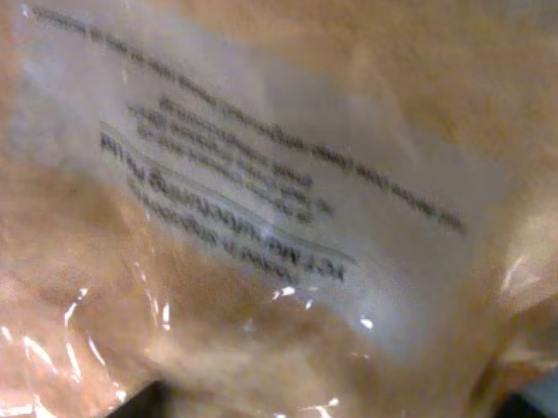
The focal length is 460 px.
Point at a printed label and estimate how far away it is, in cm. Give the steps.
Pixel: (266, 164)
Edge pixels: (21, 45), (469, 269)
Size in the image = √((469 - 21)² + (269 - 45)²) = 501 px
Real size ≈ 7.8 cm
Distance from the camera = focal length · real size / size in the image = 460 · 7.8 / 501 = 7.2 cm
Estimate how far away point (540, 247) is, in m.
0.074
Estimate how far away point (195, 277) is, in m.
0.073
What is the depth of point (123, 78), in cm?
6.7
